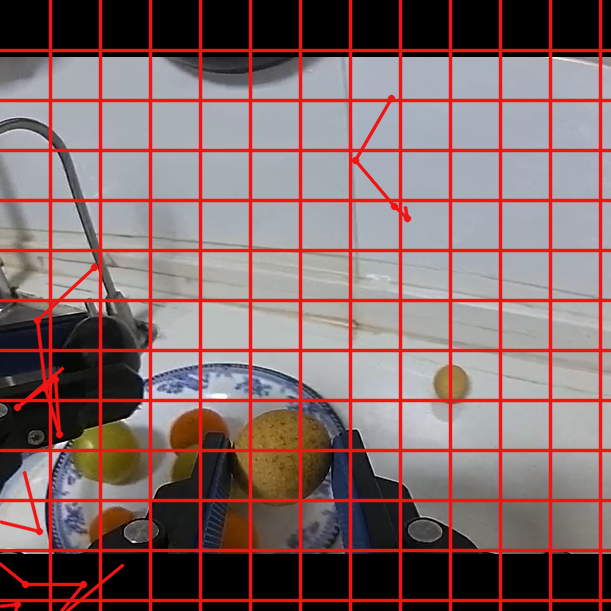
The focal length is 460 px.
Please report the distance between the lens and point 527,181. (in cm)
30.3
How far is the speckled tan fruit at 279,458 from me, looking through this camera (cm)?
11.1
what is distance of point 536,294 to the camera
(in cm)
34.8
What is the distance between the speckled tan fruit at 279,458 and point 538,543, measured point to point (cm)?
22.0
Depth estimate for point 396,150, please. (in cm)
33.2
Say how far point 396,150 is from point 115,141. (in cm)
28.9
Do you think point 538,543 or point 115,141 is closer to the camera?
point 538,543
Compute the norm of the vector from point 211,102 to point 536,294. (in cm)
31.8
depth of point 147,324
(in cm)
46.1
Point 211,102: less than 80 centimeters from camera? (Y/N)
Y
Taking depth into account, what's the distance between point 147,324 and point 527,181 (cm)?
38.0
